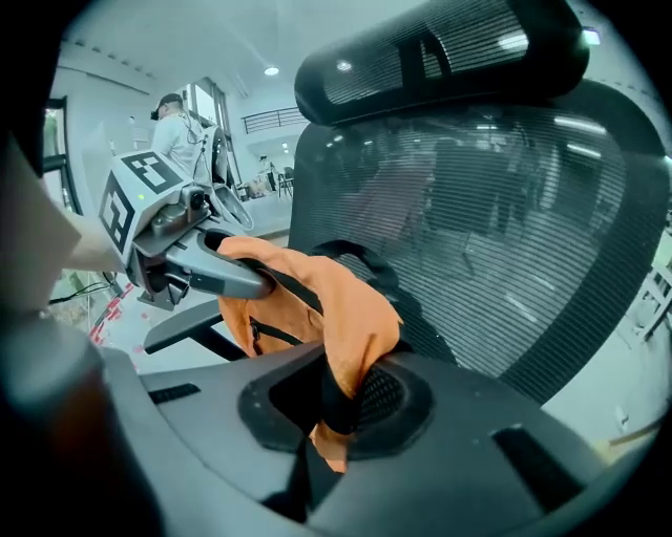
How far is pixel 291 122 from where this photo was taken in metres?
5.63

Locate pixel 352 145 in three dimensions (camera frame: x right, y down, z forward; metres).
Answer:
(0.020, -0.191, 0.220)

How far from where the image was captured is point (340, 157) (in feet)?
0.78

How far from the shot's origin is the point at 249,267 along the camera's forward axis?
15.5 cm

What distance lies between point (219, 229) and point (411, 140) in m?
0.27

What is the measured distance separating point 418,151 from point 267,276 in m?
0.23

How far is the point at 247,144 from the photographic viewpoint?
5.50 meters

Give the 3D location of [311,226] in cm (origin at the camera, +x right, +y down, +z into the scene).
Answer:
(-5.6, -7.3, 30.0)

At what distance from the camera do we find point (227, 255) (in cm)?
15.2

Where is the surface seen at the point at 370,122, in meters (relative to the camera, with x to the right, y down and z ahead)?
(0.046, -0.216, 0.192)

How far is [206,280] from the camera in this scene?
12.4 cm

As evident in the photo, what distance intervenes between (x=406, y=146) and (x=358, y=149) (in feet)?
0.26

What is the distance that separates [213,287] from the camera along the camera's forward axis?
12.9 cm

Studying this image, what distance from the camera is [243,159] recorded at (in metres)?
5.45

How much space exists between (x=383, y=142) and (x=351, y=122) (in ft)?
0.25

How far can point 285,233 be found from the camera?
2.00 meters

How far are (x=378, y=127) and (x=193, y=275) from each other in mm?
293
